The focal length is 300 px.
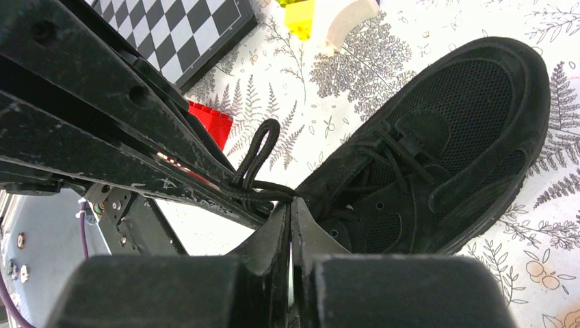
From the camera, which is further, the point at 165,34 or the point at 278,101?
the point at 165,34

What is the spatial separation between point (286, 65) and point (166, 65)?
0.185 m

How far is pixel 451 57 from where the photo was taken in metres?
0.174

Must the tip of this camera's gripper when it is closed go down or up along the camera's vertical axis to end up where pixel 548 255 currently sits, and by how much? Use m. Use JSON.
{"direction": "down", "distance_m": 0.038}

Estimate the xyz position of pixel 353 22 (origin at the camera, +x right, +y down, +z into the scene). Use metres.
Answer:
(0.055, -0.131, 0.266)

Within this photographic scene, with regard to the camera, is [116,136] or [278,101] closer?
[116,136]

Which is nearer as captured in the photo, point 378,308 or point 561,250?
point 378,308

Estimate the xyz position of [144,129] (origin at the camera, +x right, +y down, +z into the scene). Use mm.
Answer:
(-57, -15, 114)

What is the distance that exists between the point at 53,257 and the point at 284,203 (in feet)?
2.226

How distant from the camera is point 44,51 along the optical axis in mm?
88

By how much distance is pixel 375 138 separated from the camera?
0.587ft

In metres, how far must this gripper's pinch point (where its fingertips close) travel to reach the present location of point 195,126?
0.072

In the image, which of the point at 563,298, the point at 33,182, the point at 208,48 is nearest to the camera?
the point at 563,298

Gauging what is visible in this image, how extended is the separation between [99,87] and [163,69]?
333mm

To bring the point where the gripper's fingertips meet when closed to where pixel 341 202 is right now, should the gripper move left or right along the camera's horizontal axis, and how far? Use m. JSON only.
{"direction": "right", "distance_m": 0.029}

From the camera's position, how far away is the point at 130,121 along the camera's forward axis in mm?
110

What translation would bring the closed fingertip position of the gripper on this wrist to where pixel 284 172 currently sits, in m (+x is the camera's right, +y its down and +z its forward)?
(-0.008, -0.013, 0.153)

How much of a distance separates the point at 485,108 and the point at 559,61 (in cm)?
8.7

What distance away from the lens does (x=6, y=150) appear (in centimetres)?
9.2

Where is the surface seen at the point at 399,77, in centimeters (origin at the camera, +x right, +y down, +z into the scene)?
(8.9, -7.5, 24.7)

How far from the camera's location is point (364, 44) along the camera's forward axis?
26.7 cm

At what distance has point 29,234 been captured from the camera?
0.668m

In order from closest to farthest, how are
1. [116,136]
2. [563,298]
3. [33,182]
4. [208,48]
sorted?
[116,136] < [563,298] < [208,48] < [33,182]

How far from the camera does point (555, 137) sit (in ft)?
0.622

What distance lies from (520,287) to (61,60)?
27.0cm

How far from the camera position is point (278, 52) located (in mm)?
319

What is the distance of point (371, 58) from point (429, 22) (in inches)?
2.03
